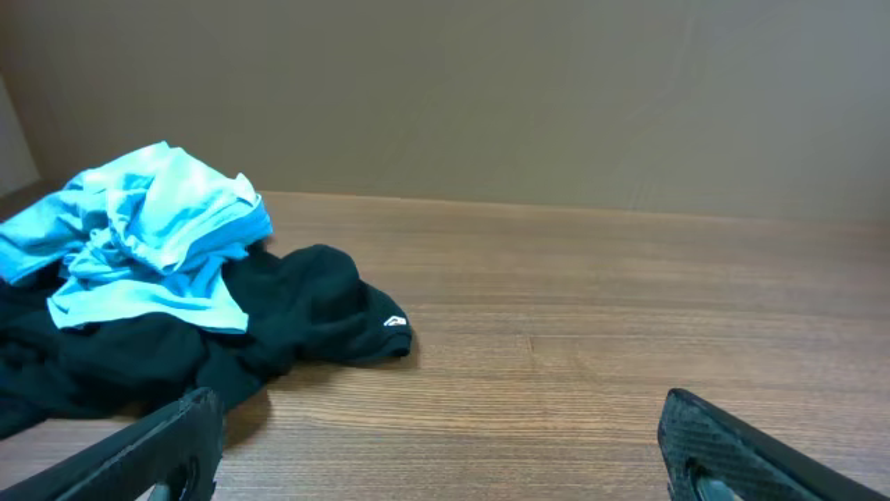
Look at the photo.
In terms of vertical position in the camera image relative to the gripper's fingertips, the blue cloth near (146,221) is further up.
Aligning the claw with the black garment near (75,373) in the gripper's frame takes 22.7 centimeters to the left and 11.6 centimeters down.
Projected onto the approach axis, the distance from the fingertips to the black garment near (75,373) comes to 14.2 centimeters.
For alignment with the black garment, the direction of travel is left.
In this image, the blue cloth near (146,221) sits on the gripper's left.
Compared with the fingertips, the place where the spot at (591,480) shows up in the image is lower.
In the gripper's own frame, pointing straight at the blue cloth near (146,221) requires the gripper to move down.
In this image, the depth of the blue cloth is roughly 33.6 centimeters.
